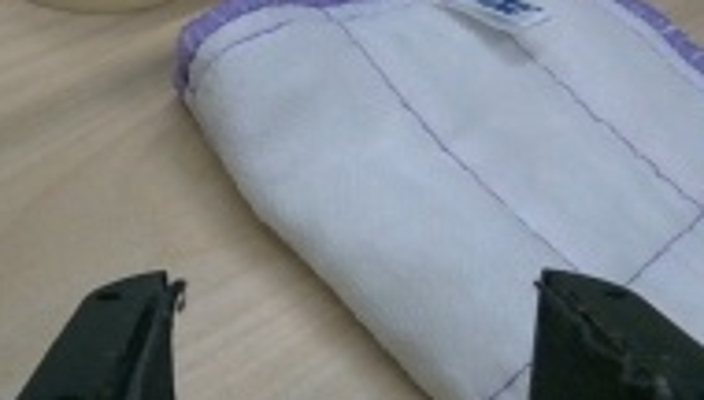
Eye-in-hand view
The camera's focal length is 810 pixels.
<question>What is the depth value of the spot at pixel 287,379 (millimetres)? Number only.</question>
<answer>140</answer>
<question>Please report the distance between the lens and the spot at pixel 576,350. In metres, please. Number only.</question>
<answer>0.089</answer>
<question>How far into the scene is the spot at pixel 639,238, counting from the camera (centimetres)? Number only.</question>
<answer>18.2</answer>
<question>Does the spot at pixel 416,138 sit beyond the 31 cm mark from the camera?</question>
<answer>no</answer>
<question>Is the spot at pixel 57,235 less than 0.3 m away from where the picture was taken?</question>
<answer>yes</answer>
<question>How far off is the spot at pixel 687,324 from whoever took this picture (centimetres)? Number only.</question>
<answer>16.9</answer>
